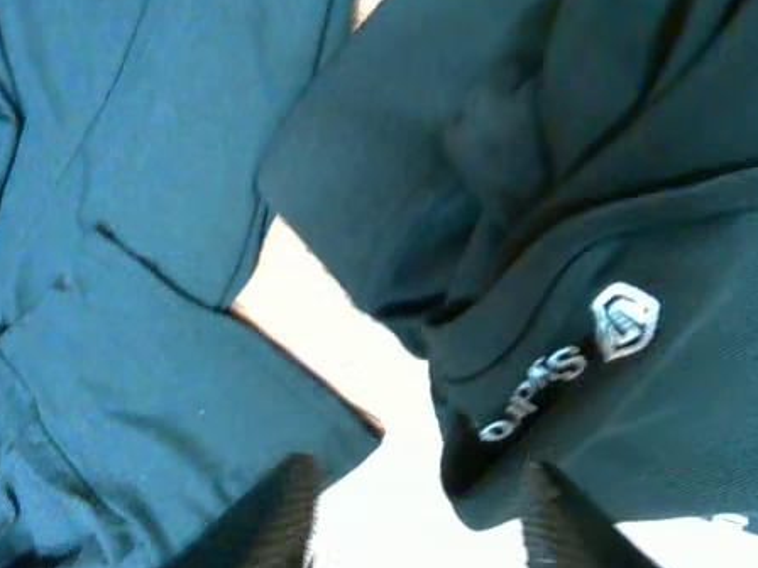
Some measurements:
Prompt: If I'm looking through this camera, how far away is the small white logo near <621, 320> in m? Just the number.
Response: 0.127

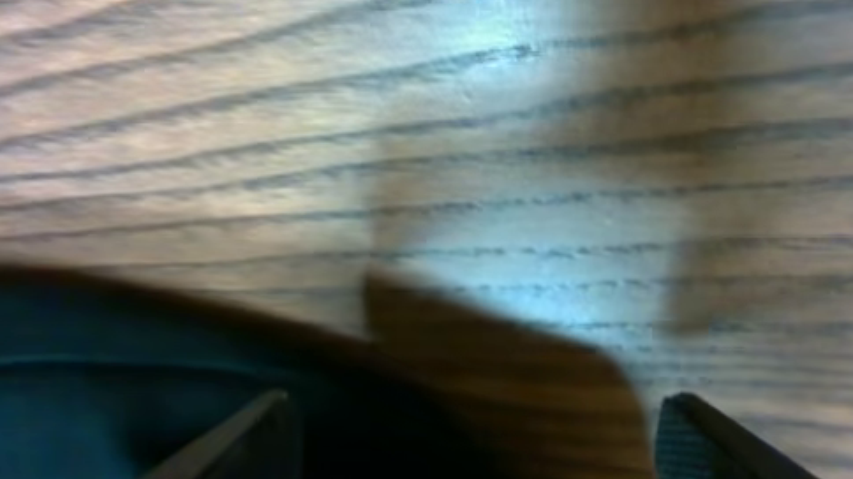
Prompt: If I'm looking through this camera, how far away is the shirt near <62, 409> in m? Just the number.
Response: 0.138

